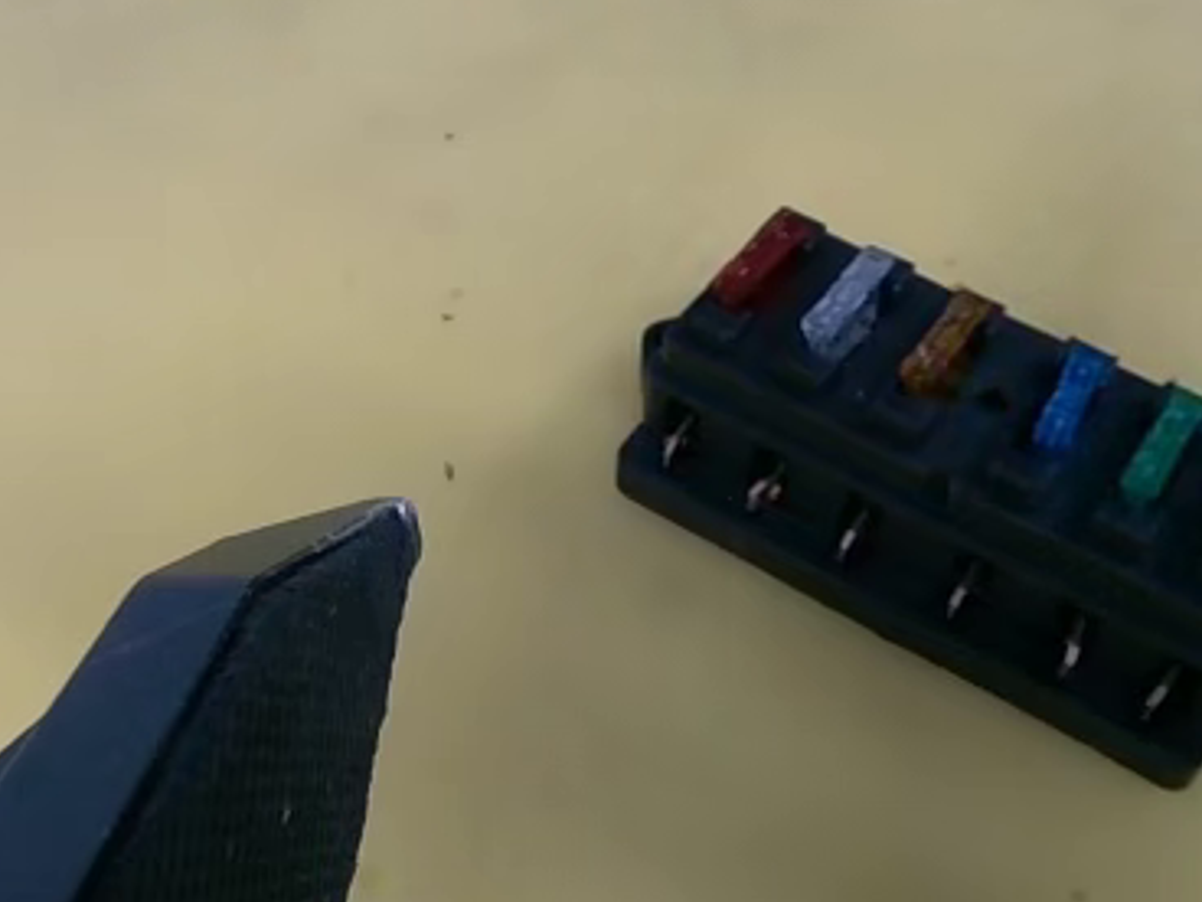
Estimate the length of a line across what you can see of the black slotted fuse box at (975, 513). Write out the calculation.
Physical span ≈ 4.8 cm
Opposite edges: (905, 645), (1070, 337)
Span in pixels = √((1070 - 905)² + (645 - 337)²) = 349 px
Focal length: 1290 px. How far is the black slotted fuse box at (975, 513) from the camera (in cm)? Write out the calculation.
Depth = focal length × physical span / span in pixels = 1290 × 4.8 / 349 = 17.7 cm
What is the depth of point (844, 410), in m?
0.172
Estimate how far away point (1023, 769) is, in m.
0.167
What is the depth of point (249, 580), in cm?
7.3
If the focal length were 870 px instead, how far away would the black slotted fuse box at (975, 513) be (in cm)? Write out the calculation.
Depth = focal length × physical span / span in pixels = 870 × 4.8 / 349 = 12.0 cm
